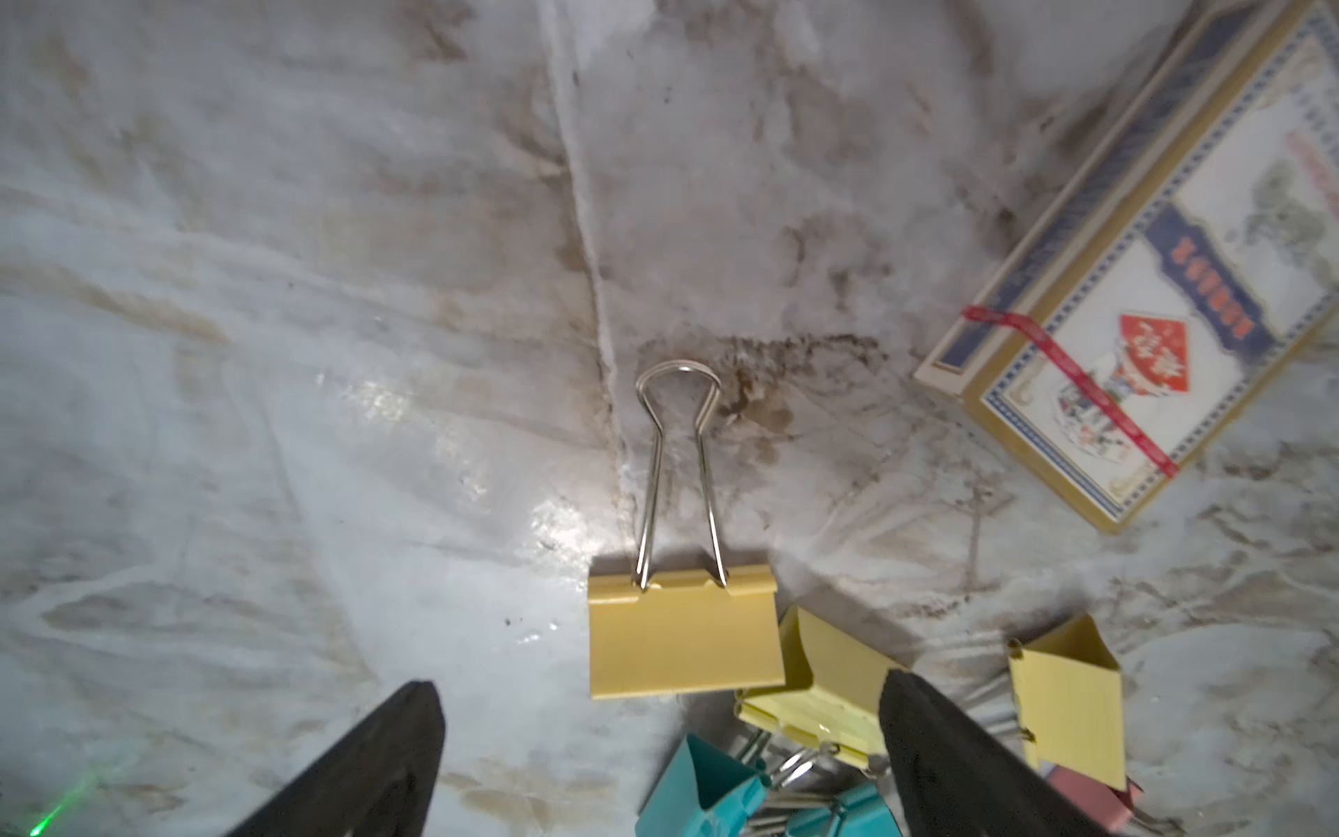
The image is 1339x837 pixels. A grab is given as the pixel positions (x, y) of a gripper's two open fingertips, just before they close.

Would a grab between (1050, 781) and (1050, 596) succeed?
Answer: Yes

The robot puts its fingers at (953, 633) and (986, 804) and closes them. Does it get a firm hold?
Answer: No

